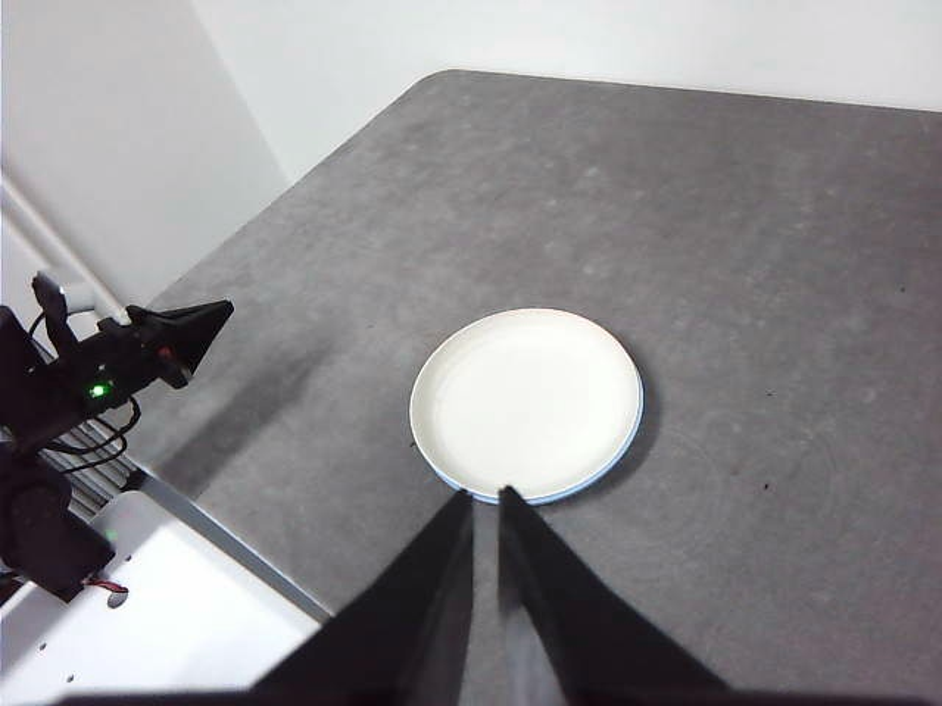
Measure the width of the white plate at <524, 403> from the image. [millimetres]
Answer: 198
How far away does the white plate at <524, 403> sit from the point where this was shot, in millimetres?
Answer: 596
